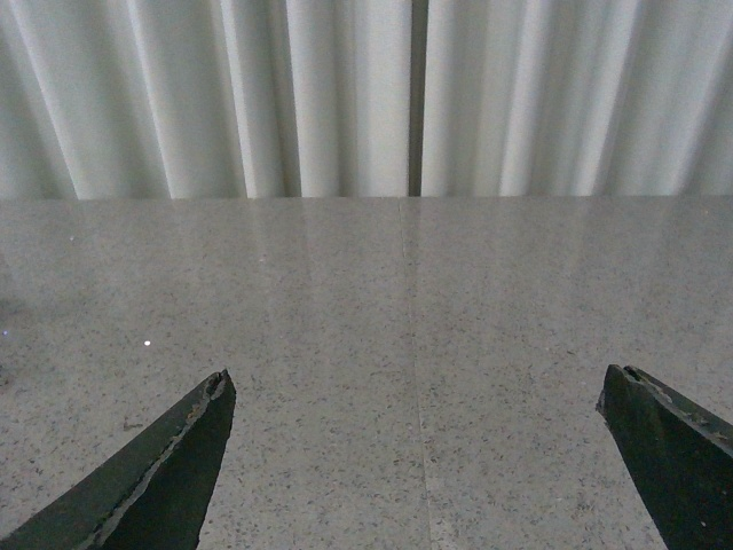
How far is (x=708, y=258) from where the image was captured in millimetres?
485

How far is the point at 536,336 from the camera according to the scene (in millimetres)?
374

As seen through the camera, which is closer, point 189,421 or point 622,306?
point 189,421

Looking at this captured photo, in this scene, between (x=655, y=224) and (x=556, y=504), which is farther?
(x=655, y=224)

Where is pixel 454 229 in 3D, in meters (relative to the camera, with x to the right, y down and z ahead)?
(0.107, -0.062, 0.558)

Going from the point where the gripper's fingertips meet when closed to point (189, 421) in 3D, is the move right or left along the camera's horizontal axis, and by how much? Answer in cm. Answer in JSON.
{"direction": "left", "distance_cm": 3.9}

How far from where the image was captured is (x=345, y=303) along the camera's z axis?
0.420m

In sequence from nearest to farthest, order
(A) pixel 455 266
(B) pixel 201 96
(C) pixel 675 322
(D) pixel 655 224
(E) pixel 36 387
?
(E) pixel 36 387, (C) pixel 675 322, (A) pixel 455 266, (D) pixel 655 224, (B) pixel 201 96

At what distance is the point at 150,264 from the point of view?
493 mm

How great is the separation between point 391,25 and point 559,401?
493 millimetres

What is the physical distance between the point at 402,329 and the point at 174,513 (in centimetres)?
31.6

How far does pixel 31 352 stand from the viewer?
36.7cm

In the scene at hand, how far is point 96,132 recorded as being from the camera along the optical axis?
655 millimetres

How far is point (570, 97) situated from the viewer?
625mm

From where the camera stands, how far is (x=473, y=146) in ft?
2.182

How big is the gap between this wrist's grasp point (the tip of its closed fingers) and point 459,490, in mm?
188

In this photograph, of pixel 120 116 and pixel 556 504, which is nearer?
pixel 556 504

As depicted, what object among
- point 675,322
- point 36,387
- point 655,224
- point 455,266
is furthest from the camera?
point 655,224

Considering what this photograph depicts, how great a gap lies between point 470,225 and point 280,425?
1.202 feet

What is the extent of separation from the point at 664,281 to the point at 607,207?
7.79 inches

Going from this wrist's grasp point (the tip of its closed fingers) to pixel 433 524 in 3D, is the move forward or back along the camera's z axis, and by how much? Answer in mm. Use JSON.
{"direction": "forward", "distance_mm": 139}

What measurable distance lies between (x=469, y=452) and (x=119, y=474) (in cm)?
24.4

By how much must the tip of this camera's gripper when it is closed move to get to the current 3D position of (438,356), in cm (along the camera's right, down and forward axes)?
(4.7, 3.7, 25.4)

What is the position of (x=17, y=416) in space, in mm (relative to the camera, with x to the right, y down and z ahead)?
(-237, 92, 306)

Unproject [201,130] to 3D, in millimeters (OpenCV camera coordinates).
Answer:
(-241, -219, 660)

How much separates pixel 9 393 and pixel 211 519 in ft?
0.651

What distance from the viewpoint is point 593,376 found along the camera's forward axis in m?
0.332
